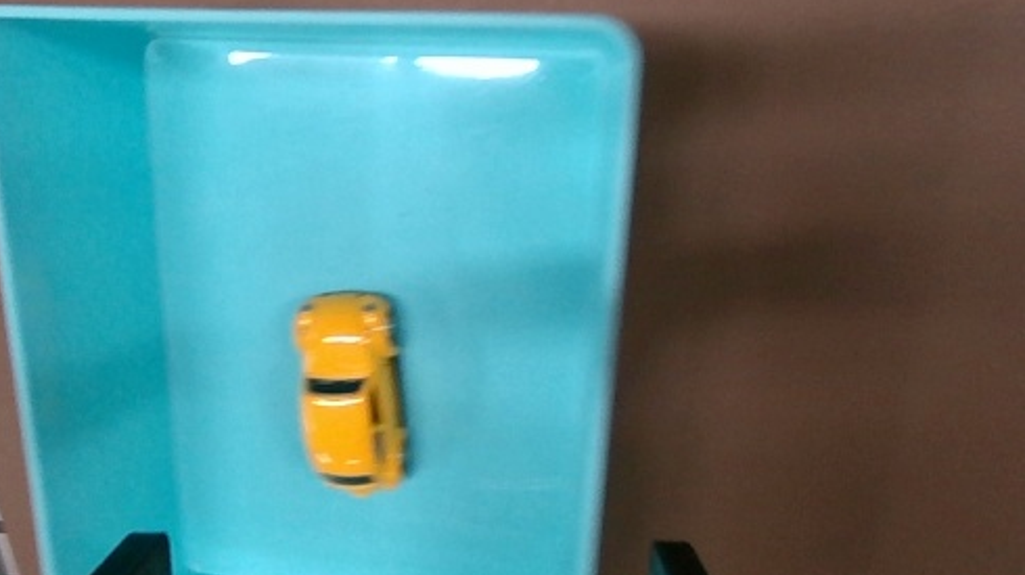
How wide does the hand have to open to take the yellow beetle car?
1.8 inches

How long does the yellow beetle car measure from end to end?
3.9 inches

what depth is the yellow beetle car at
15.1 inches

